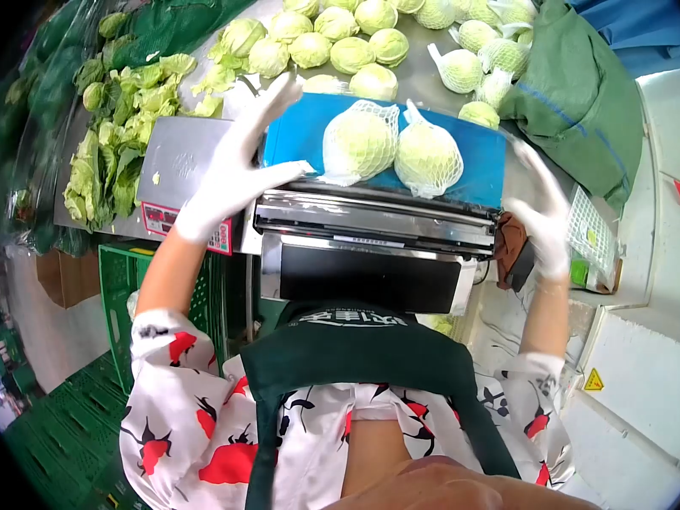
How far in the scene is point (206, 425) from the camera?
0.160 meters

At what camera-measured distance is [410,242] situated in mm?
529

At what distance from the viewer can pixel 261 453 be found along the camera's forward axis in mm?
154

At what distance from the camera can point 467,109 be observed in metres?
0.523

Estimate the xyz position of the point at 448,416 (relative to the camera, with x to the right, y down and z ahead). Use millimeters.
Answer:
(95, 147, 189)

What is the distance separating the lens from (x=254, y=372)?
0.740ft

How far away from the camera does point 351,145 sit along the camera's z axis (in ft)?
1.128

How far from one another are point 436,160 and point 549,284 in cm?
24.5

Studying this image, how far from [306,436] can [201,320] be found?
28.41 inches

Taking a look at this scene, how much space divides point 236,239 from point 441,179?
0.496m

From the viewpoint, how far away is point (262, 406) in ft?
0.652

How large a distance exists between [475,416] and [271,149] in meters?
0.504

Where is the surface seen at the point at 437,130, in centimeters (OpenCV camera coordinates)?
(15.0, -19.5, 35.6)

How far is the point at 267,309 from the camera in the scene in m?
1.401

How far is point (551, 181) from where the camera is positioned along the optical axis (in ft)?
0.735

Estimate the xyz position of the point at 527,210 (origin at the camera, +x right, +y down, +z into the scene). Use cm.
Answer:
(21.1, -5.0, 23.8)
